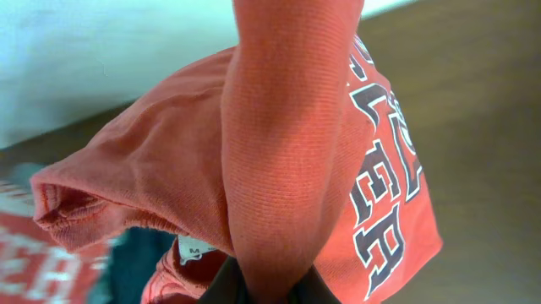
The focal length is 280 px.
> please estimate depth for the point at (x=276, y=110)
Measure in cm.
Depth: 6.9 cm.
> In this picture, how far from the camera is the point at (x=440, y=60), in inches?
Approximately 11.8 in.
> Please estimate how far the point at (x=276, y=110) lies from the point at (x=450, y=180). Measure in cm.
I get 28.0 cm.
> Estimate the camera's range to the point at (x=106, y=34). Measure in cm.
Maybe 28.0 cm.
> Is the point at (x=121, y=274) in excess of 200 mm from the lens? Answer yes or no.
yes
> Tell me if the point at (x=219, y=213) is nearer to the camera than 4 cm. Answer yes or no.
no
